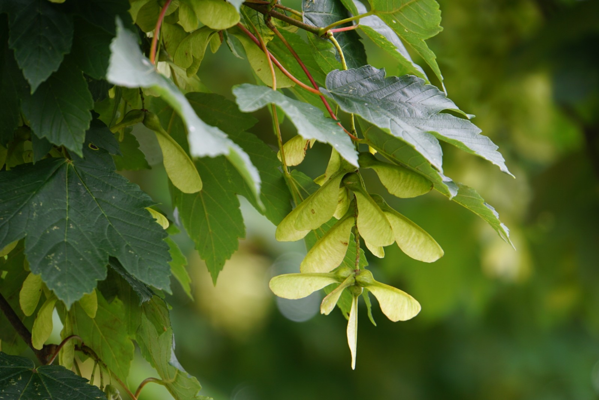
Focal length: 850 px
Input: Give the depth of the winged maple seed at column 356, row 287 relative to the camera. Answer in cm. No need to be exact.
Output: 35 cm.
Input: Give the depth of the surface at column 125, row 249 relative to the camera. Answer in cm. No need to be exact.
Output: 34 cm.
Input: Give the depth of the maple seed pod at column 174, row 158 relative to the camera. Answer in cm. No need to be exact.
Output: 35 cm.
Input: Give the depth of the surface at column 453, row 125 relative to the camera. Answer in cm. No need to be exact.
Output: 34 cm.
